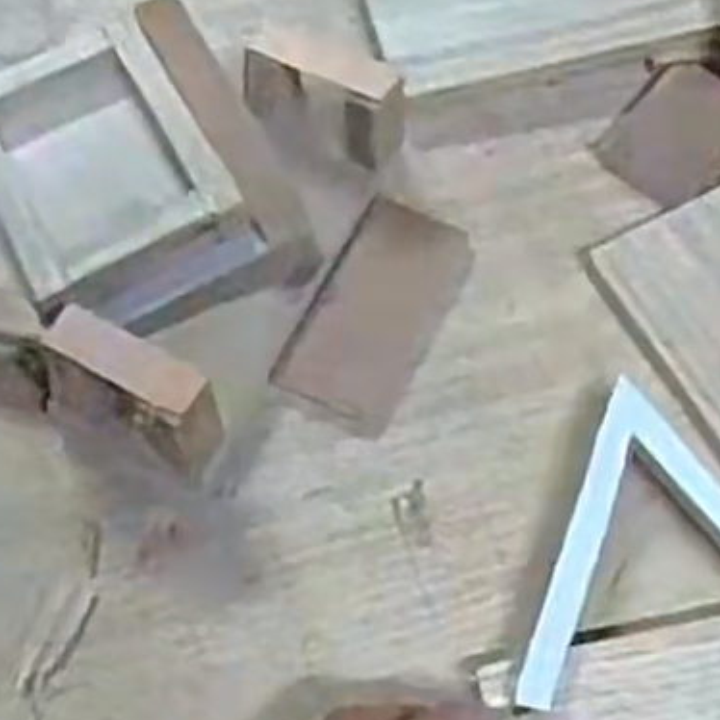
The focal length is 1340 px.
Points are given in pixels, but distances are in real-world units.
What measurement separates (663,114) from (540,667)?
9.43 inches

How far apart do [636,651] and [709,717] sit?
3.1 centimetres

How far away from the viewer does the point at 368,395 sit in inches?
19.61

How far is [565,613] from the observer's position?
0.437m

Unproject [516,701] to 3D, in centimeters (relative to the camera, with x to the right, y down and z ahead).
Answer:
(4.9, 10.6, 42.4)

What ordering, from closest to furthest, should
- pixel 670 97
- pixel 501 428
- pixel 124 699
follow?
pixel 124 699 < pixel 501 428 < pixel 670 97

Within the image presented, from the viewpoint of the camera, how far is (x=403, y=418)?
496 millimetres

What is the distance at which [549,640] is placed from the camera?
0.433 meters

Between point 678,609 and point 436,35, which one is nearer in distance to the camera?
point 678,609

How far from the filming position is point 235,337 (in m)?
0.491

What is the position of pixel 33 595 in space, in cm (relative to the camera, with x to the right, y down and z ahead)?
(-11.0, 7.9, 45.9)

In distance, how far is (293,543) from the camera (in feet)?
1.552

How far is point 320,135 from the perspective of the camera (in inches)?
20.94

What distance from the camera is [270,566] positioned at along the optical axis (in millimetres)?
469

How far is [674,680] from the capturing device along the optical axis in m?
0.440

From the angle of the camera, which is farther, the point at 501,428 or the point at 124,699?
the point at 501,428

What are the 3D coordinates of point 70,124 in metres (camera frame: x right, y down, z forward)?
(-0.113, -0.092, 0.522)

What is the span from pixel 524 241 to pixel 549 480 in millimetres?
100

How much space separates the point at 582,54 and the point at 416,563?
0.743 feet

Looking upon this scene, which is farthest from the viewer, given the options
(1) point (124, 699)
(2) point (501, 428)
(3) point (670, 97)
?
(3) point (670, 97)

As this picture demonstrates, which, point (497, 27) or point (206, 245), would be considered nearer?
point (206, 245)

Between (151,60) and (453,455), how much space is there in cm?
19.7

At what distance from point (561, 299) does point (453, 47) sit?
12.1cm
